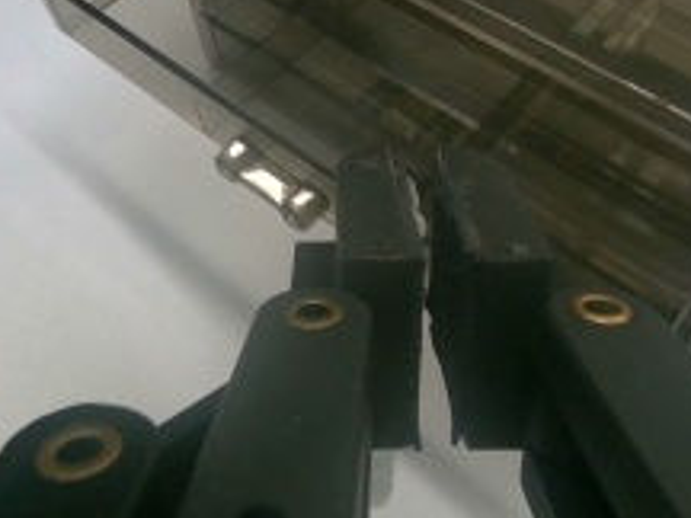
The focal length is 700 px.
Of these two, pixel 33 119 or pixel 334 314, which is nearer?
pixel 334 314

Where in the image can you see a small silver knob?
[270, 180]

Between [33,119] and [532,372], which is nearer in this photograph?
[532,372]

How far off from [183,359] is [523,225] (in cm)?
19.7

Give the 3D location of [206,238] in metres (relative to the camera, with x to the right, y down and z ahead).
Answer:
(-0.056, -0.009, 0.282)

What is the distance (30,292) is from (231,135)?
0.126 meters

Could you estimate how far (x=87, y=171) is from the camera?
30.0 centimetres

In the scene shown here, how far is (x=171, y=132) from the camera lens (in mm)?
308

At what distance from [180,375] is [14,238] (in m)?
0.096

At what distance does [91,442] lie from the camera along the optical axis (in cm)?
6.2

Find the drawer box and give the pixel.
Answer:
(516, 33)

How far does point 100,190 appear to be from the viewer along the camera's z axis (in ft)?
0.970

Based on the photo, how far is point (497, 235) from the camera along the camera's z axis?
8.1 cm

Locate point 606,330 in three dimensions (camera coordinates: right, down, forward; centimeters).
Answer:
(2.7, 0.7, 7.1)

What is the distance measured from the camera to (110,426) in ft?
0.208

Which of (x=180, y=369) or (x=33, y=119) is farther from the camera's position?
(x=33, y=119)

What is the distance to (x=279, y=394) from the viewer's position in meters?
0.064

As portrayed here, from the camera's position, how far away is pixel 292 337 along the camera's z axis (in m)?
0.072

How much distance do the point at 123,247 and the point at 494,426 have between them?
0.742 ft
